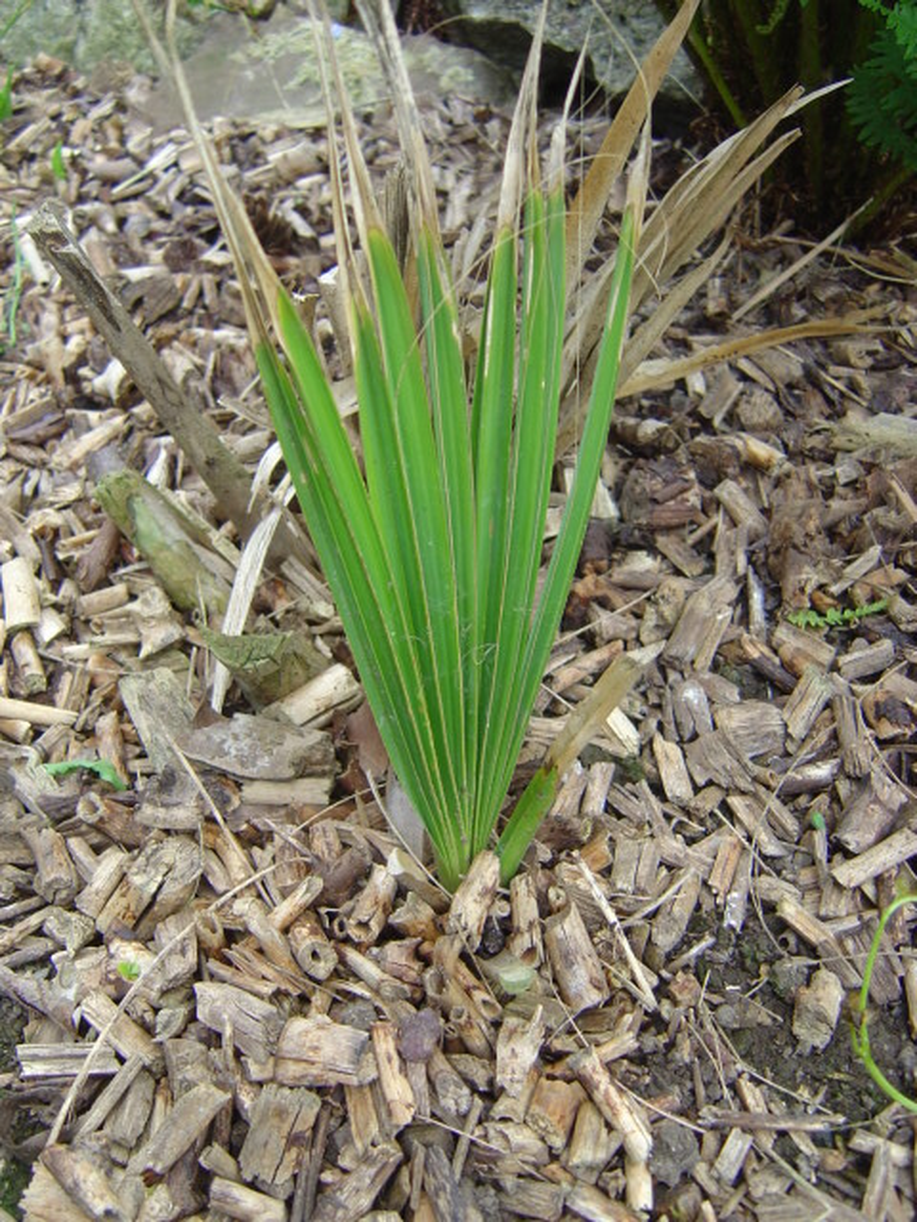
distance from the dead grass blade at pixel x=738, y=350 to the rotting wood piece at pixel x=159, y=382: 28.7 cm
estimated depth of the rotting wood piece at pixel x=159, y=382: 77.3 cm
